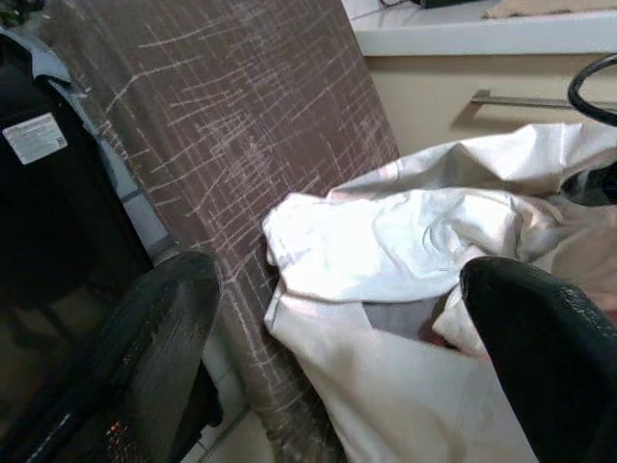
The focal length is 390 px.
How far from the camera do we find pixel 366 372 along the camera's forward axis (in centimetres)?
25.7

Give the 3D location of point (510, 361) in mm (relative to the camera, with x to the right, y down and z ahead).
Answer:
(40, 26, 78)

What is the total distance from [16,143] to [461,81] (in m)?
0.583

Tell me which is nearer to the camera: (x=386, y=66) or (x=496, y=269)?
(x=496, y=269)

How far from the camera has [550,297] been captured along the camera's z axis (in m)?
0.070

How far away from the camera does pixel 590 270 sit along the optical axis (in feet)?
1.164

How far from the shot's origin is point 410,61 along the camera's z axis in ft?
1.762

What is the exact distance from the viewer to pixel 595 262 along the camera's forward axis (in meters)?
0.350

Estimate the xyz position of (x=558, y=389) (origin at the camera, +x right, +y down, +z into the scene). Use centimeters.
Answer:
(4.1, 2.6, 6.4)

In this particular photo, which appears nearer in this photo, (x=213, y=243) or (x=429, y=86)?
(x=213, y=243)

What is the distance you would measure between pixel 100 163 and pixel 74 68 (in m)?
0.312

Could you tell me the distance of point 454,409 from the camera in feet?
0.718

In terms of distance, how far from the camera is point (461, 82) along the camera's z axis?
20.28 inches

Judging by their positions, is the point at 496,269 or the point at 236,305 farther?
the point at 236,305

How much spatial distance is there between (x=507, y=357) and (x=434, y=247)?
1.024 feet

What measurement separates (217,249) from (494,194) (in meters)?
0.273

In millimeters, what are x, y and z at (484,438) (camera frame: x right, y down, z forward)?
(93, 111, 209)

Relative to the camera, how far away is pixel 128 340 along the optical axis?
0.062 m

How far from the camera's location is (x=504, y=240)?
372 millimetres

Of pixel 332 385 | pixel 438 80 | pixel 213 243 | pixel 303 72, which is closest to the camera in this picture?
pixel 332 385

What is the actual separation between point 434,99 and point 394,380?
0.431 meters

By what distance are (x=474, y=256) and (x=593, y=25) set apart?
0.271 metres

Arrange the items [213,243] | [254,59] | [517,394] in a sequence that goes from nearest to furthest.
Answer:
[517,394]
[213,243]
[254,59]
